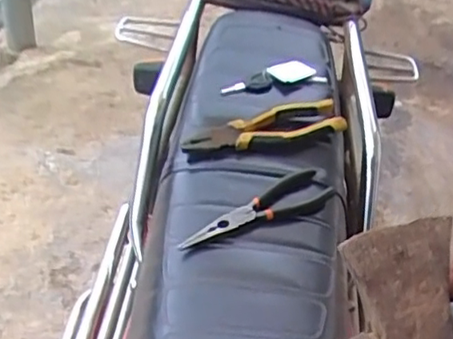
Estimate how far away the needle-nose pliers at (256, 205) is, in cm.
65.9
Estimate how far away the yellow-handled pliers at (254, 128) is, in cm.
74.1
